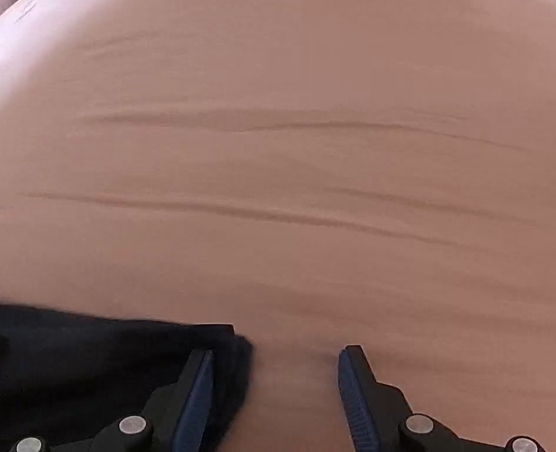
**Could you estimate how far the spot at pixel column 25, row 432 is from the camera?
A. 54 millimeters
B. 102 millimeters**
B.

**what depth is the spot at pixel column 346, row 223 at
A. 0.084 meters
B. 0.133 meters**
B.

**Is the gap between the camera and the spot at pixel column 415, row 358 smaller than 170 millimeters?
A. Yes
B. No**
A.

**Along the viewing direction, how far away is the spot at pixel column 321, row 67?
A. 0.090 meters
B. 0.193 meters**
B.

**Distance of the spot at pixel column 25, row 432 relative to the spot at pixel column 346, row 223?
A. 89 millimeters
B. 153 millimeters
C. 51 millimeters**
B.

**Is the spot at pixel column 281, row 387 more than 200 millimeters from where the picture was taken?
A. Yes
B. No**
B.

